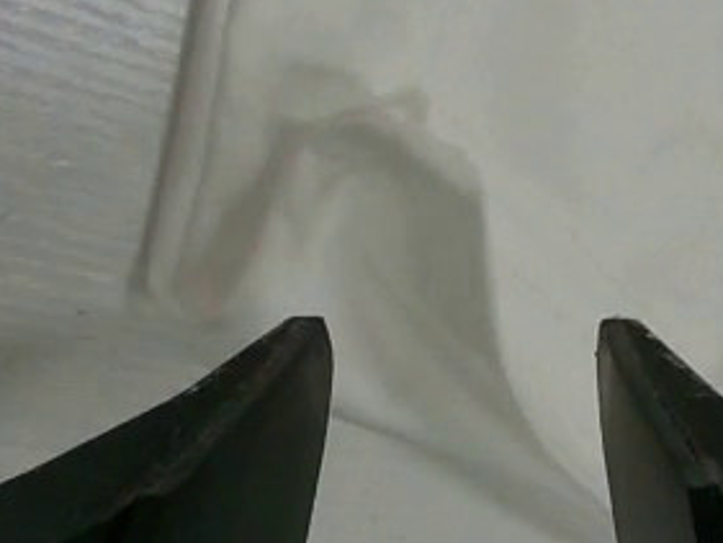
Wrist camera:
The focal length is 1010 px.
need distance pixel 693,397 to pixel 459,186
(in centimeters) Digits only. 11.1
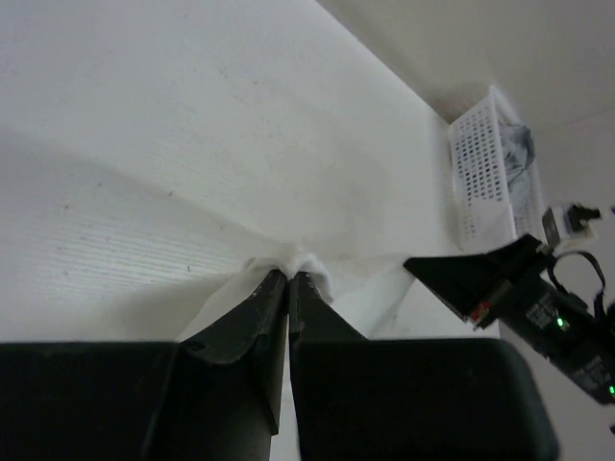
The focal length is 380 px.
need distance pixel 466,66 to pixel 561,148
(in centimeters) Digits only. 32.6
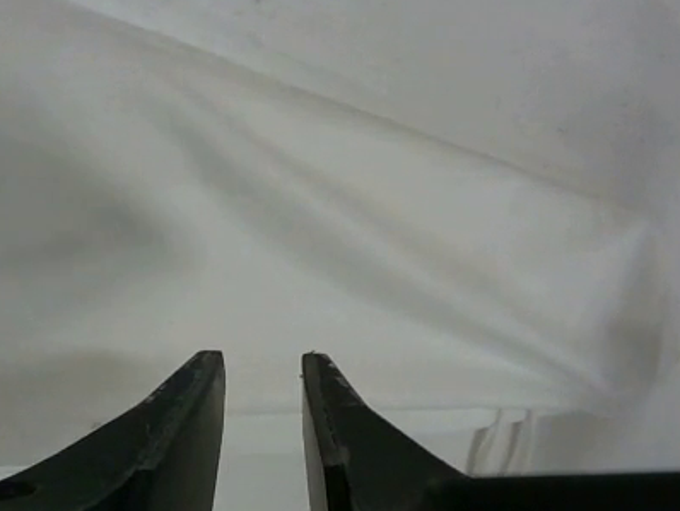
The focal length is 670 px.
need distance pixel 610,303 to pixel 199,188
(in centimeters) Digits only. 25.6
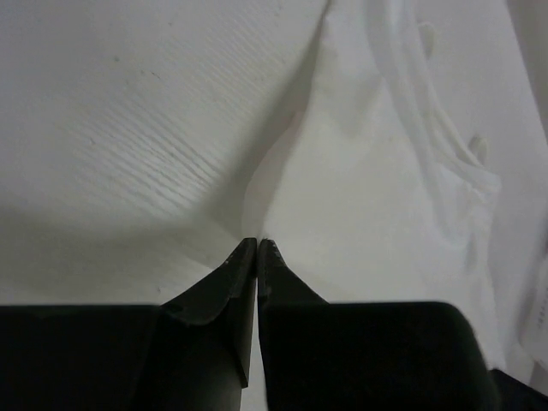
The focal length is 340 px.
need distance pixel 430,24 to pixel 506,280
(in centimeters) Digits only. 37.7
